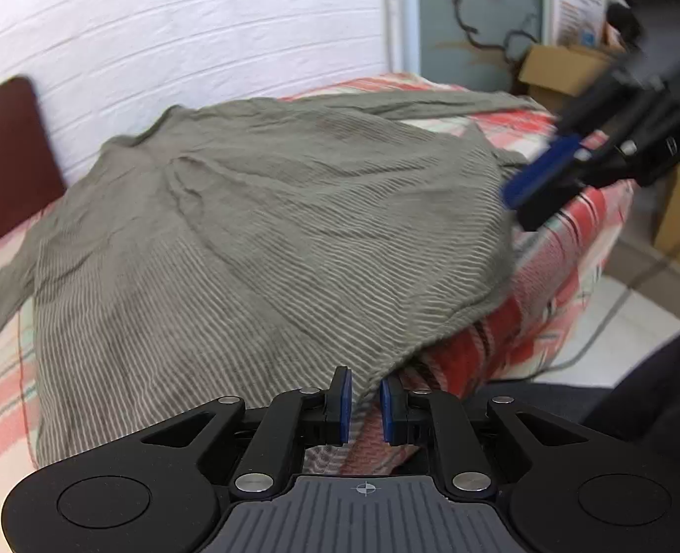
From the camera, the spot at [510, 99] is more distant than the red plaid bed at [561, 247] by 0.288 m.
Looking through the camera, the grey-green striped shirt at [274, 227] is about 0.304 m away.
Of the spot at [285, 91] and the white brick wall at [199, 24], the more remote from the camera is the spot at [285, 91].
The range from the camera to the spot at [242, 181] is 0.375 m.
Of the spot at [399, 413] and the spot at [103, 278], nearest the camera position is the spot at [399, 413].
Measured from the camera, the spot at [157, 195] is 0.380 m away.
